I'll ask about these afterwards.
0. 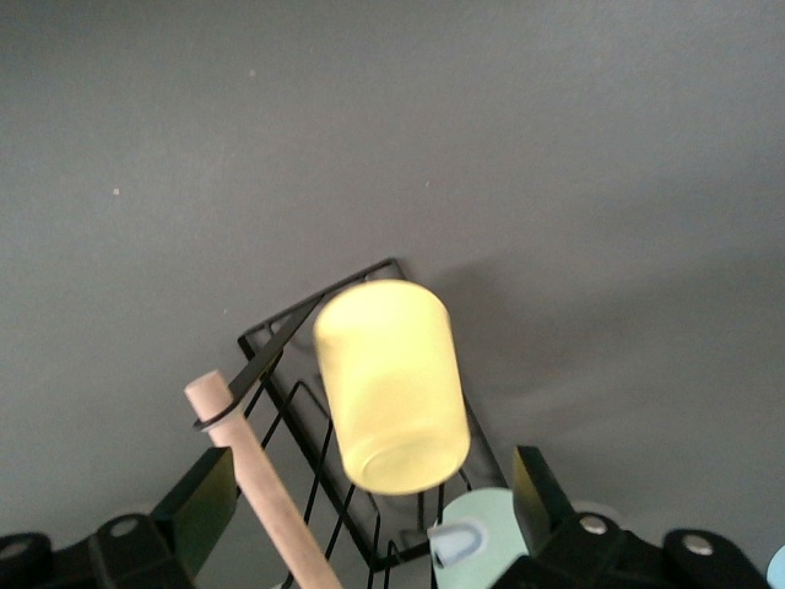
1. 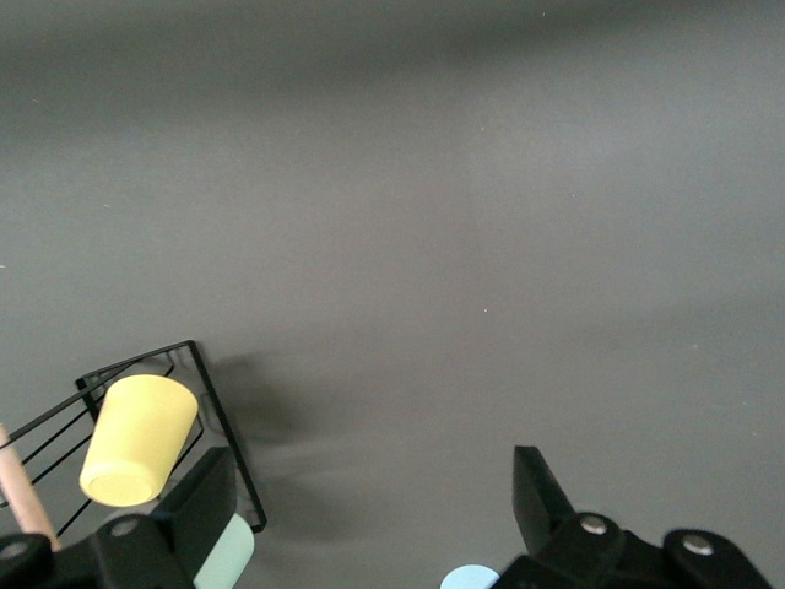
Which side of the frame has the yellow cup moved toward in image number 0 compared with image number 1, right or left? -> right
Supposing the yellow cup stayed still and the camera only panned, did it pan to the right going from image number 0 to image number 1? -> yes
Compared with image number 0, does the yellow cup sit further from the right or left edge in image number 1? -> right
